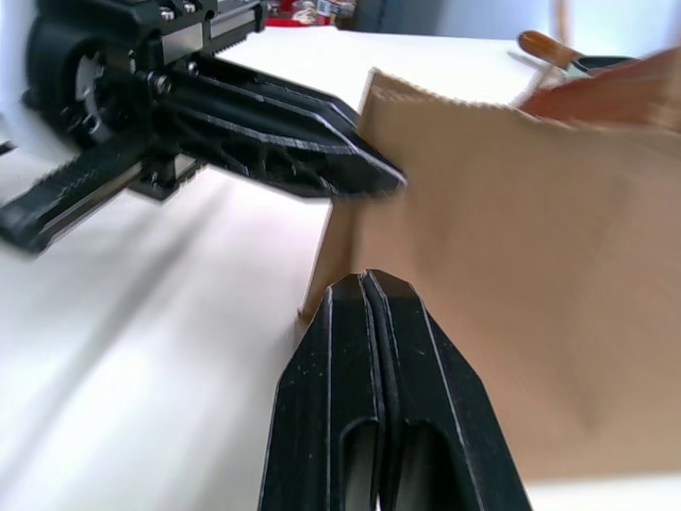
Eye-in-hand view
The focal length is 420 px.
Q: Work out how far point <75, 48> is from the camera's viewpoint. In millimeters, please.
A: 109 millimeters
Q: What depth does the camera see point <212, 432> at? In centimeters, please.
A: 16.8 centimeters
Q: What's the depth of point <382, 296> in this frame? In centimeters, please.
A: 7.5 centimeters
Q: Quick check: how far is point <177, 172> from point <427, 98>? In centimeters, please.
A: 8.5 centimeters
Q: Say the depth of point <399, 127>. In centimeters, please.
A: 11.0 centimeters
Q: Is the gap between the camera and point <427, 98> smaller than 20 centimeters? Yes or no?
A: Yes
